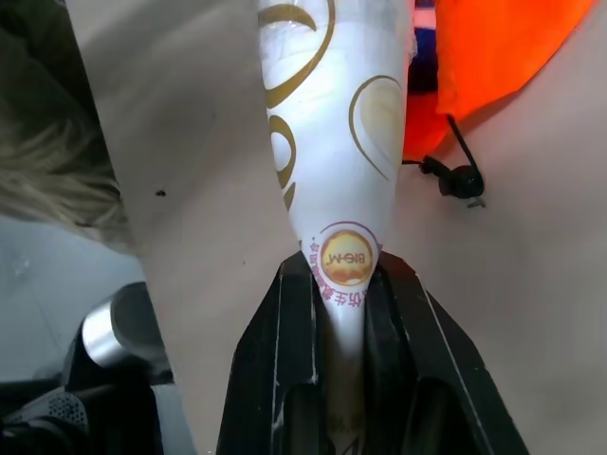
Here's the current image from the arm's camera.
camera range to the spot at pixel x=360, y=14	72mm.
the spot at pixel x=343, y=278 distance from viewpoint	68mm.
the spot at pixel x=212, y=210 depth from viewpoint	229mm.
